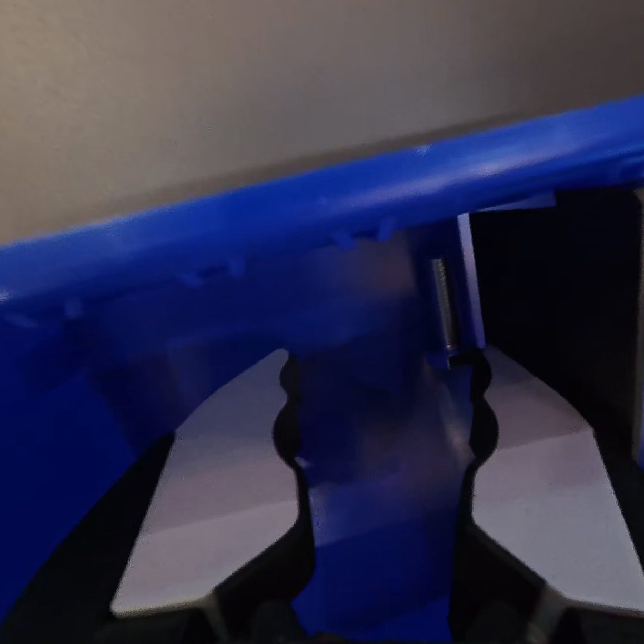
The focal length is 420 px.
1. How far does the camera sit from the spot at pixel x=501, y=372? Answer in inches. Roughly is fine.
4 inches
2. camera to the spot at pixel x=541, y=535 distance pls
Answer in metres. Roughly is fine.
0.06 metres
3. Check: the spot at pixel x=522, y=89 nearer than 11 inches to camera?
Yes
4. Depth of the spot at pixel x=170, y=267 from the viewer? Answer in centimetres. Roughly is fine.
5 centimetres
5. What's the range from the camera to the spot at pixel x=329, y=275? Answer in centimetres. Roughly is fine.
15 centimetres
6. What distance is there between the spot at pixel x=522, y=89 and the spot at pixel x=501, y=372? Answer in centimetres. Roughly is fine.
9 centimetres
